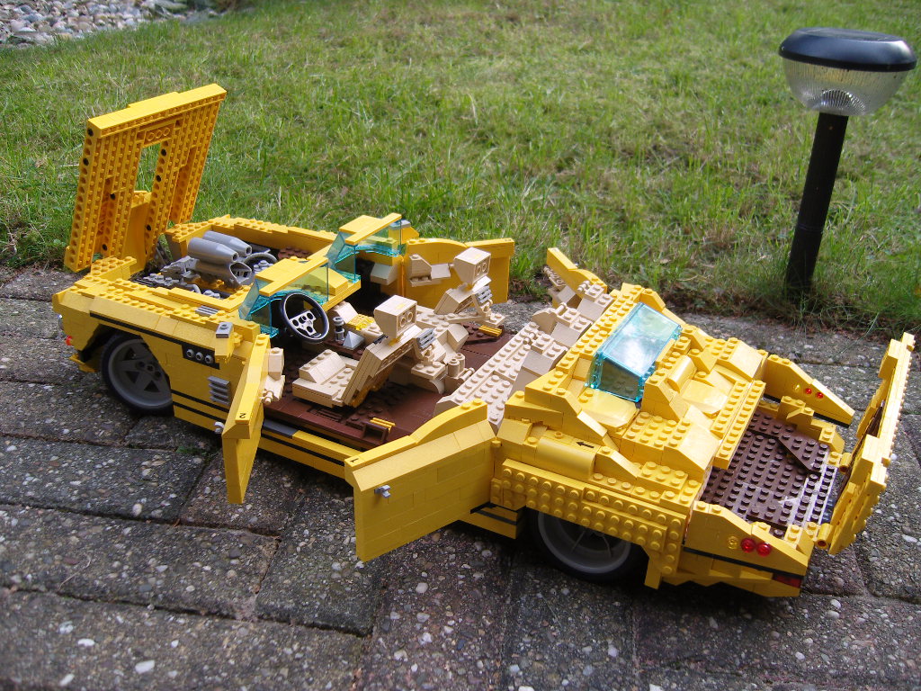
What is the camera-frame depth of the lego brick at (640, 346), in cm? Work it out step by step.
Edge pixels: (657, 310), (607, 393)
True span across the view ~ 6.0 cm
Span in pixels = sqrt((657 - 607)**2 + (393 - 310)**2) = 97 px
Focal length ~ 900 px
Distance = focal length * true span / span in pixels = 900 * 6.0 / 97 = 55.7 cm
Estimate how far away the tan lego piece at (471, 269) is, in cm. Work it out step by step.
Edge pixels: (471, 247), (471, 286)
True span across the view ~ 2.9 cm
Span in pixels = 286 - 247 = 39 px
Distance = focal length * true span / span in pixels = 900 * 2.9 / 39 = 66.9 cm
